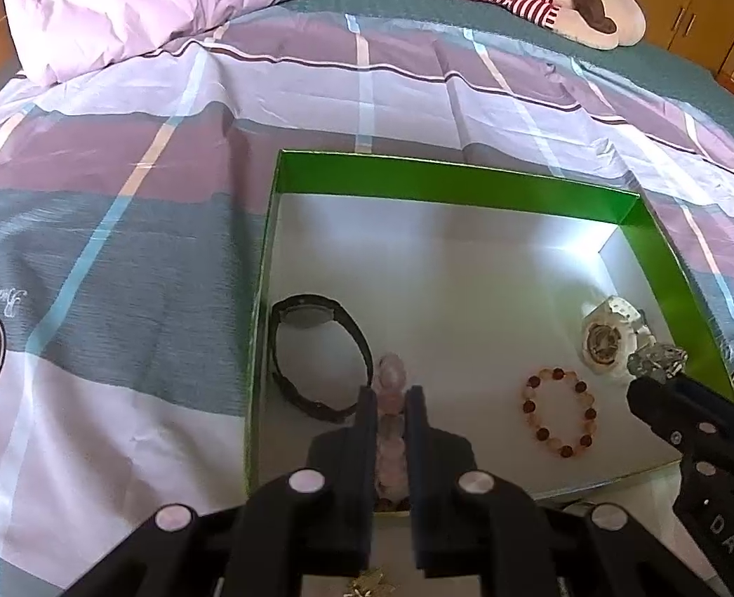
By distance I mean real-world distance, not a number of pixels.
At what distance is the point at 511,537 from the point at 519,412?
0.656 ft

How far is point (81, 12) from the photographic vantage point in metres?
0.369

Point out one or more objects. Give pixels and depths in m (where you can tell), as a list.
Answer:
- pink bead bracelet (389, 370)
- necklace (659, 359)
- green box (457, 180): 0.273 m
- red bead bracelet (561, 412)

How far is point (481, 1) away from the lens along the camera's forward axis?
2.623 feet

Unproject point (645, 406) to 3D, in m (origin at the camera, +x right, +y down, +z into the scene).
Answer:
(0.116, 0.046, 0.150)

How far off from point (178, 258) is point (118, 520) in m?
0.176

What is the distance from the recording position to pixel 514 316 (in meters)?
0.291

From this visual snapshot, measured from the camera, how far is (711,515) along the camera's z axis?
0.253 feet

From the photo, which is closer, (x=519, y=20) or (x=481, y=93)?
(x=481, y=93)

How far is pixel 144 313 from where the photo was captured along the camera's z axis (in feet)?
0.827

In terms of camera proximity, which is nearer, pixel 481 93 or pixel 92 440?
pixel 92 440

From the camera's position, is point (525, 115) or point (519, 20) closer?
point (525, 115)

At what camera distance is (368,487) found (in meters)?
0.081

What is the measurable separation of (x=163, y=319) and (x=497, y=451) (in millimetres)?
219

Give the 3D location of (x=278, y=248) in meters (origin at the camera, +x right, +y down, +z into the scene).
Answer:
(-0.061, -0.034, 0.291)

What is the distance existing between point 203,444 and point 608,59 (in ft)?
3.313

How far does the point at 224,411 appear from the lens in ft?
0.741

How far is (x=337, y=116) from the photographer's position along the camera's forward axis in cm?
40.6
